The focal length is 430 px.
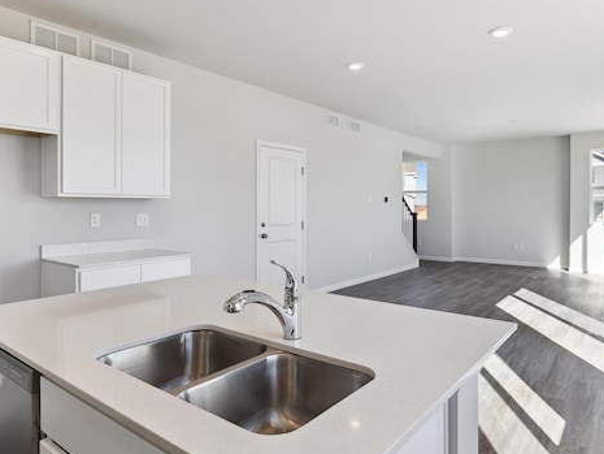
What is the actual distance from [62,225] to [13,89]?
1040mm

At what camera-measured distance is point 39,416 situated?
1.23m

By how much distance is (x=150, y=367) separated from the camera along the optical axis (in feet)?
4.67

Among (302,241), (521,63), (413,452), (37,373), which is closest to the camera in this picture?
(413,452)

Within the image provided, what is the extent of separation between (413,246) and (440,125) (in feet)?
11.1

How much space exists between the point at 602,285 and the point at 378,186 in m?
3.86

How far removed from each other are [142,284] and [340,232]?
4378mm

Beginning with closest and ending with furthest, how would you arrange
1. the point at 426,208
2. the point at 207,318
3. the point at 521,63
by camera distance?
the point at 207,318 → the point at 521,63 → the point at 426,208

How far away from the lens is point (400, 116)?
6465 millimetres

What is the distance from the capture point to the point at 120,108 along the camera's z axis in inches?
137

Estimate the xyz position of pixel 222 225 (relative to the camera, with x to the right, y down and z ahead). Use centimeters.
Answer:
(-83, -1, 464)

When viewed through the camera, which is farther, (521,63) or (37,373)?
(521,63)

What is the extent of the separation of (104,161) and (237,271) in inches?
73.6

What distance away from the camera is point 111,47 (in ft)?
12.0

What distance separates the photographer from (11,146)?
3.24 meters

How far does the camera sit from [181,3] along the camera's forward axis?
304 cm

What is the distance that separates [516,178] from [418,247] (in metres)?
2.55

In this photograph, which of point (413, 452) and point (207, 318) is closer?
point (413, 452)

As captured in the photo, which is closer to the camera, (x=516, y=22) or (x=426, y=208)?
(x=516, y=22)

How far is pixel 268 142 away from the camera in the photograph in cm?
513

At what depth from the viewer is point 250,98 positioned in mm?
4926

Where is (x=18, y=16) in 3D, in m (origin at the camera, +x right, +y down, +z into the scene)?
(-2.01, -1.50, 3.24)

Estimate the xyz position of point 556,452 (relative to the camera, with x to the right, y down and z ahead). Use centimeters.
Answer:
(131, 116, 214)
